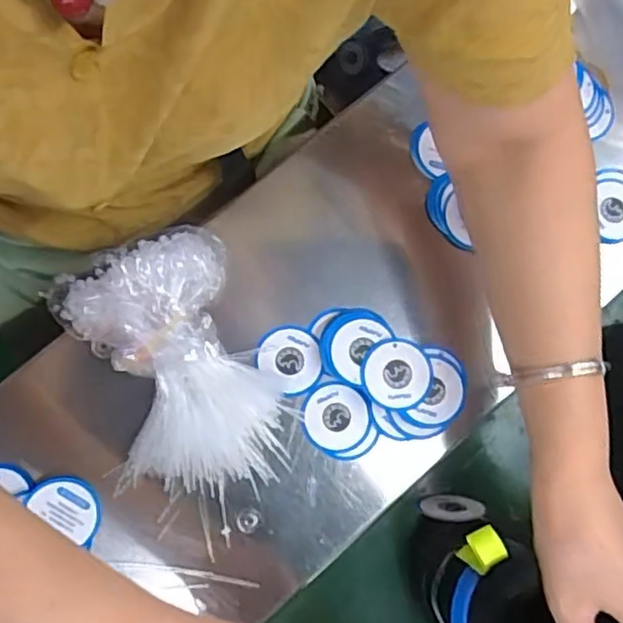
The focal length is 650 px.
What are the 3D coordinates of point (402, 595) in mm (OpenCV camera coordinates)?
(66, 208, 476)

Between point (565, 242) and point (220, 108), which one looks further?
point (565, 242)

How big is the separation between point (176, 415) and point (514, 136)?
0.875ft

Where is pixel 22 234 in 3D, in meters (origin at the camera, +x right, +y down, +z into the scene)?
(-0.220, -0.059, 0.494)

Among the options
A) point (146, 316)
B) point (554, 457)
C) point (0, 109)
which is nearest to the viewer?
point (0, 109)

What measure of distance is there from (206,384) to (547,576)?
9.24 inches

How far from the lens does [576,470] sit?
1.205 feet

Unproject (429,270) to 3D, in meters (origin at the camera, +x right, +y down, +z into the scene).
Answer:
(0.099, -0.034, 0.546)

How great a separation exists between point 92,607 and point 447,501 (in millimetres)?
253

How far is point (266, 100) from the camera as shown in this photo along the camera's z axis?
13.03 inches

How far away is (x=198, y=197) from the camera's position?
0.503m

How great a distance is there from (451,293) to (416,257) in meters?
0.051

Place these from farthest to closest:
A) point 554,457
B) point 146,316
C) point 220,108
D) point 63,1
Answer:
point 146,316 > point 554,457 > point 220,108 > point 63,1

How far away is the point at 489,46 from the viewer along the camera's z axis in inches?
12.05

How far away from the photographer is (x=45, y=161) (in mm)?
331

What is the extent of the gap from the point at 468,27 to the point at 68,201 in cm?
23.6

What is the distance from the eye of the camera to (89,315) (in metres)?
0.418

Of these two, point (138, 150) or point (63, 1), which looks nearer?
point (63, 1)

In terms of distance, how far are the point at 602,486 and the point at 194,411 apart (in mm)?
249

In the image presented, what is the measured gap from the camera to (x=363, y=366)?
0.446 metres

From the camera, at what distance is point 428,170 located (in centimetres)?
48.0

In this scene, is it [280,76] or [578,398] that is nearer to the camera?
[280,76]

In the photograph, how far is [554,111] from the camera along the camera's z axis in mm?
356
